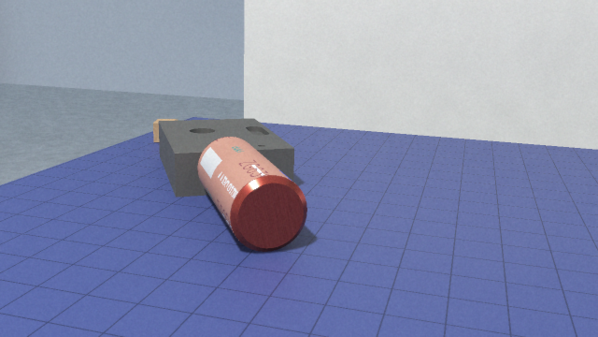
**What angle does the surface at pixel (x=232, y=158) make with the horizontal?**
roughly 26 degrees

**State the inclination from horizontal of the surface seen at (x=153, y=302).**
roughly 0 degrees

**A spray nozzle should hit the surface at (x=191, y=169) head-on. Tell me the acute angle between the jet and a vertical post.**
roughly 90 degrees

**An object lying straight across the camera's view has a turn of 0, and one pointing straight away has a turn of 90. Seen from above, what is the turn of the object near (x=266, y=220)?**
roughly 71 degrees

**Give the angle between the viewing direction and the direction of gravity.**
roughly 75 degrees

